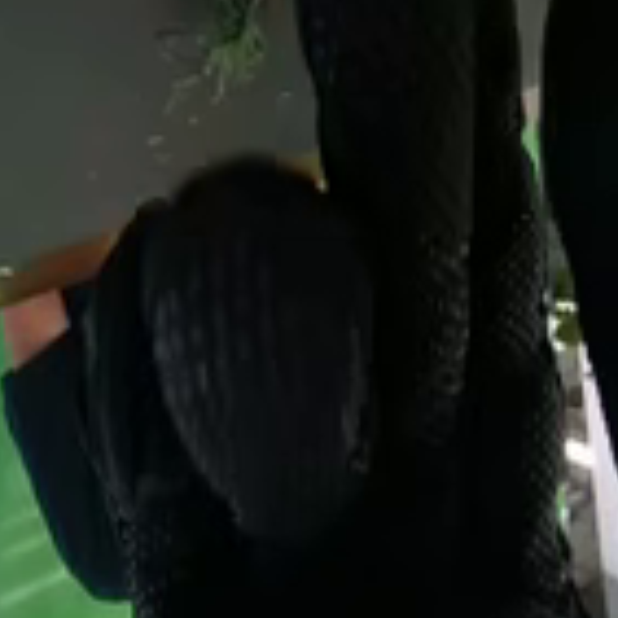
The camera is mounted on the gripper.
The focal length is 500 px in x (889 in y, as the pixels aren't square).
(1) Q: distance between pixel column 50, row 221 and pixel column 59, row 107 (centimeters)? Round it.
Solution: Roughly 11 centimeters in a straight line.
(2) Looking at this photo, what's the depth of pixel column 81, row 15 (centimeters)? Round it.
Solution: 13 centimeters from the camera.
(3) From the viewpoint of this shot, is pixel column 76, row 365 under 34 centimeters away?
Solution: No.
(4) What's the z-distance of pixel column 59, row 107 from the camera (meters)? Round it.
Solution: 0.17 meters from the camera.
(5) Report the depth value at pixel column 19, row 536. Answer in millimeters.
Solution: 1352 millimeters, roughly.
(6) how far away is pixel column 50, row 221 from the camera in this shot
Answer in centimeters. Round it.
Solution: I'd estimate 26 centimeters.
